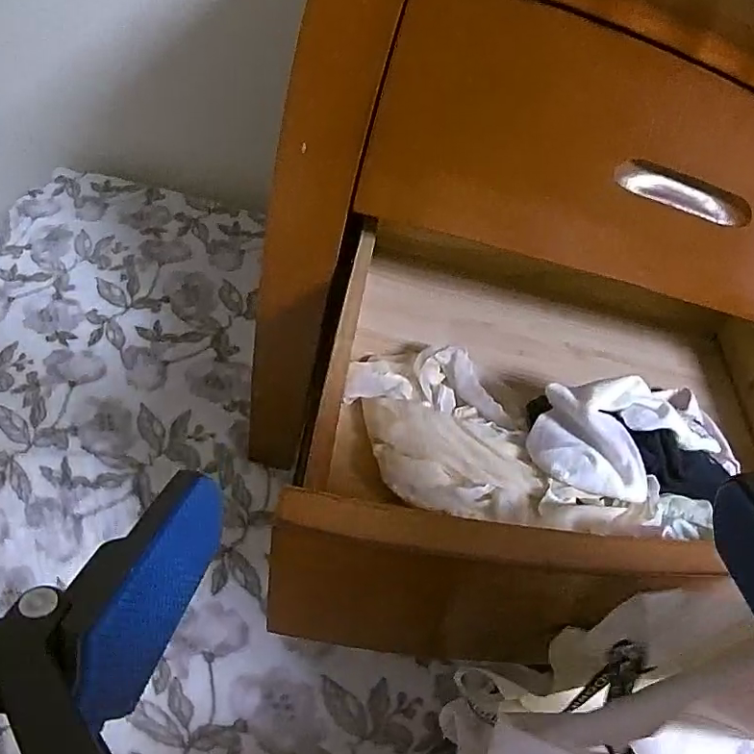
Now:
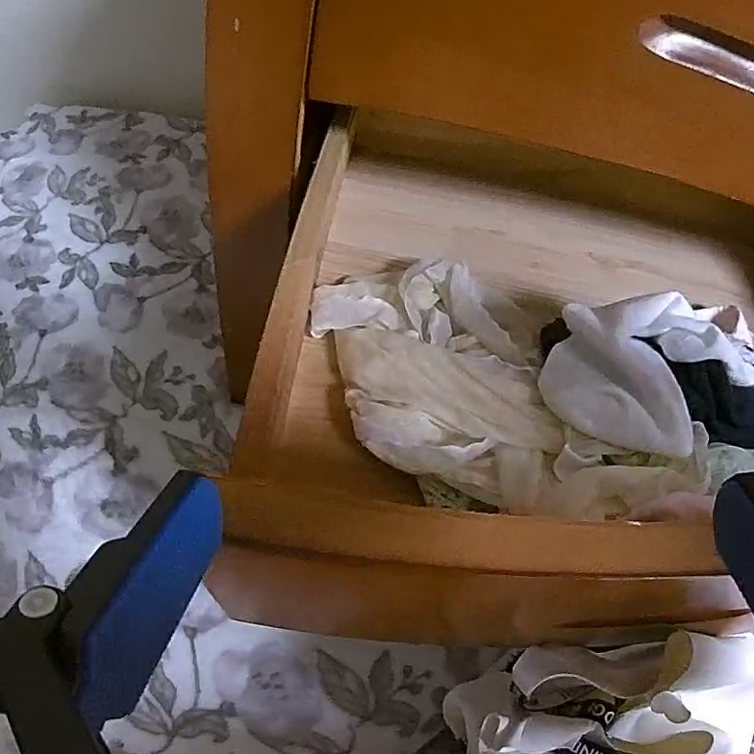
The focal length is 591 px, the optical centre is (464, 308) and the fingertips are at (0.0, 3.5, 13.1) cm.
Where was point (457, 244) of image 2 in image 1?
[458, 333]
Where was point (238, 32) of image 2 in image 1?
[304, 154]
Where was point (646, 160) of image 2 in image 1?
[617, 270]
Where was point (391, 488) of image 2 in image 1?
[415, 510]
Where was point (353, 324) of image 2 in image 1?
[378, 394]
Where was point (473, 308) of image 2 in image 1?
[473, 385]
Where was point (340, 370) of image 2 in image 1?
[368, 430]
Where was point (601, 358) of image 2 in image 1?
[576, 425]
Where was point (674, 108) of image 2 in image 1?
[641, 230]
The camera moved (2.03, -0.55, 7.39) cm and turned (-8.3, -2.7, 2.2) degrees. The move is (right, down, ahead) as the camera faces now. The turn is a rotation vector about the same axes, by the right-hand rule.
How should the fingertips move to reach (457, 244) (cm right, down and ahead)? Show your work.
Same point in image 1: (458, 333)
Lens distortion: small
With the camera's turn undone = (458, 333) rotated by (8.3, 2.7, -2.2) degrees = (485, 247)
Parallax in x = 485 − 457 = 28 px
Pixels from centre = 485 − 464 = 21 px
Depth = (focal length × move right − pixels from centre × move ahead) / parallax = (591 × 2.03 − 21 × 7.39) / 28 = (1199.73 − 155.19) / 28 = 1044.54 / 28 = 37.3 cm
Right of the camera = (x − centre x) × depth / focal length = (457 − 464) × 37.3 / 591 = -0.4 cm
Down from the camera = (y − centre y) × depth / focal length = (244 − 308) × 37.3 / 591 = -4.0 cm
From the fingertips = (right, down, depth) − fingertips = (-0.4, -4.0, 37.3) − (0.0, 3.5, 13.1) = (-0.4, -7.5, 24.2) cm
Between the fingers? no
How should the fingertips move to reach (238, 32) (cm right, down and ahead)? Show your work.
Same point in image 1: (304, 154)
Lens distortion: too large to triangulate
Depth ≈ 22.1 cm
Right of the camera ≈ -9.7 cm
Down from the camera ≈ -11.9 cm
From the fingertips = (right, down, depth) − fingertips = (-9.7, -11.9, 22.1) − (0.0, 3.5, 13.1) = (-9.7, -15.4, 9.0) cm
Between the fingers? no
